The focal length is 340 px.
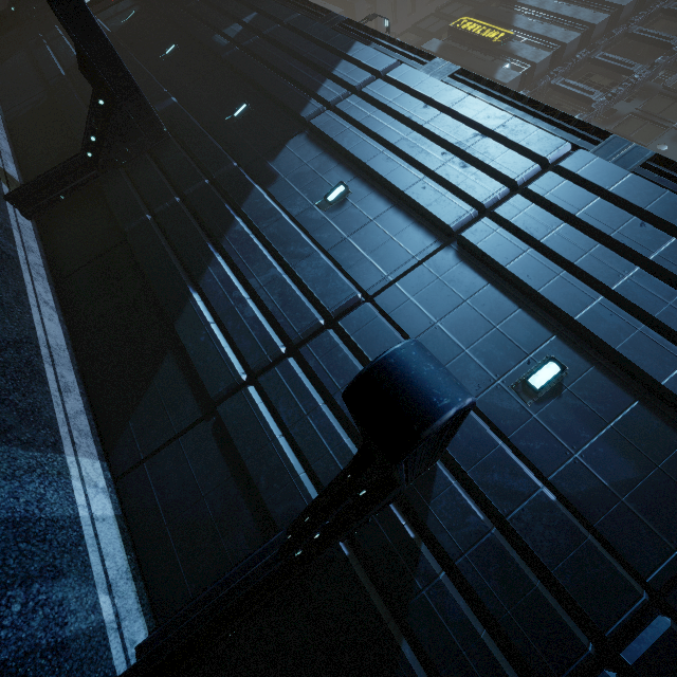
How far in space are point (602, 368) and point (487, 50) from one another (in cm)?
3219

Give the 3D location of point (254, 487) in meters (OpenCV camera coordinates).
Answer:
(-1.40, 2.47, 5.63)

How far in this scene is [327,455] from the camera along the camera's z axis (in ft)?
18.3

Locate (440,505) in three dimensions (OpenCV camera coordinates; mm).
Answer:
(1503, 2453, 4984)

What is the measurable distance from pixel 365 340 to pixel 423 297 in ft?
5.02

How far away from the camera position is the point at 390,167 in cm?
834

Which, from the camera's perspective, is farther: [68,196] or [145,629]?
[68,196]

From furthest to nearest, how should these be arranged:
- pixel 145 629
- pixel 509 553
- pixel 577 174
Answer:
pixel 577 174 > pixel 145 629 > pixel 509 553

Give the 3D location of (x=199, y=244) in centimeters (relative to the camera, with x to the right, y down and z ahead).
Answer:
(-344, -231, 837)

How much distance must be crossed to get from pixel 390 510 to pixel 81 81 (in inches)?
767

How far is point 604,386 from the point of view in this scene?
548cm

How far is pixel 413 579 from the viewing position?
4656mm

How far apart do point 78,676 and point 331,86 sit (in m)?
13.6

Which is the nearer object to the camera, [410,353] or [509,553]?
[410,353]

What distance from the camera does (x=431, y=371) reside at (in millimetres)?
2193

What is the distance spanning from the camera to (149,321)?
786 cm

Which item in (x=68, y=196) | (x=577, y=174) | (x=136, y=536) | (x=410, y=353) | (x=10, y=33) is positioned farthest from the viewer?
(x=10, y=33)

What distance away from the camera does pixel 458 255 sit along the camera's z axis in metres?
7.10

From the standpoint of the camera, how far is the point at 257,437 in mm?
5941

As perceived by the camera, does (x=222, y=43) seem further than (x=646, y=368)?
Yes

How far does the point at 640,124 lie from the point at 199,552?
1403 inches

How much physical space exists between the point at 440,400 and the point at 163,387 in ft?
21.4

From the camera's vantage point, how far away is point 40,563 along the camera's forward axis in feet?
14.1
